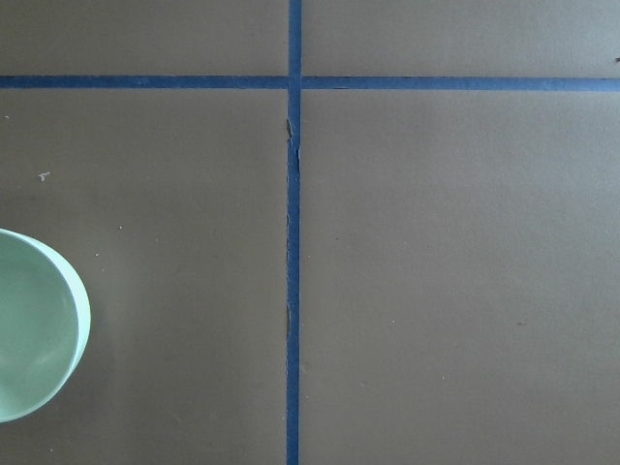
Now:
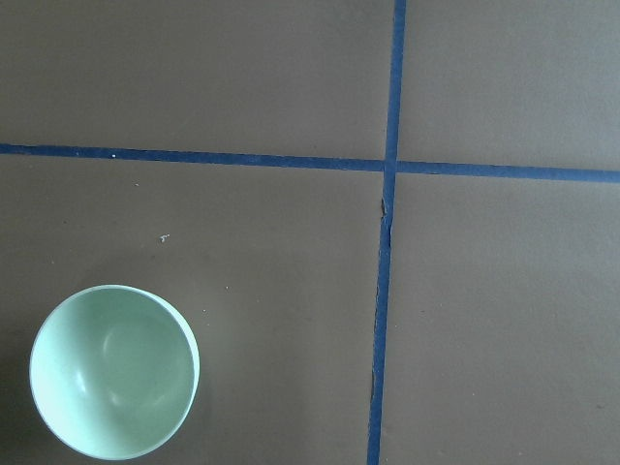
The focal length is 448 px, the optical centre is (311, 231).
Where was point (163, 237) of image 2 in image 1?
[42, 176]
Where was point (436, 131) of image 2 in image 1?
[342, 41]
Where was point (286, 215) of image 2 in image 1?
[182, 143]
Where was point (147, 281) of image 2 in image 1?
[29, 226]
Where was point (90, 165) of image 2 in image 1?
out of view
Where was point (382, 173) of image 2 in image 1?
[286, 91]
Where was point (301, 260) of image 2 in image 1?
[202, 191]
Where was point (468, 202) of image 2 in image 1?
[379, 119]
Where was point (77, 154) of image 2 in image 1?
out of view
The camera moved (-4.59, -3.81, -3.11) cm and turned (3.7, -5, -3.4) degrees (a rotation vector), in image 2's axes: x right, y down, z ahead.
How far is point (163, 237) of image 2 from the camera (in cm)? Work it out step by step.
Same point in image 1: (42, 176)
Lens distortion: small
Corrected for the turn = (42, 176) rotated by (-3.7, 5, 3.4) degrees = (97, 193)
Parallax in x = 97 - 163 = -66 px
Pixels from centre = 97 - 311 = -214 px
Depth = (focal length * move right - pixels from centre * move ahead) / parallax = (448 * (-4.59) - (-214) * (-3.11)) / (-66) = (-2056.32 - 665.54) / (-66) = -2721.86 / (-66) = 41.2 cm
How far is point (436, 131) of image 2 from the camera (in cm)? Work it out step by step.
Same point in image 1: (342, 41)
Lens distortion: small
Corrected for the turn = (342, 41) rotated by (-3.7, 5, 3.4) degrees = (391, 76)
Parallax in y = 76 - 131 = -55 px
Pixels from centre = 76 - 231 = -155 px
Depth = (focal length * move down - pixels from centre * move ahead) / parallax = (448 * (-3.81) - (-155) * (-3.11)) / (-55) = (-1706.88 - 482.05) / (-55) = -2188.93 / (-55) = 39.8 cm
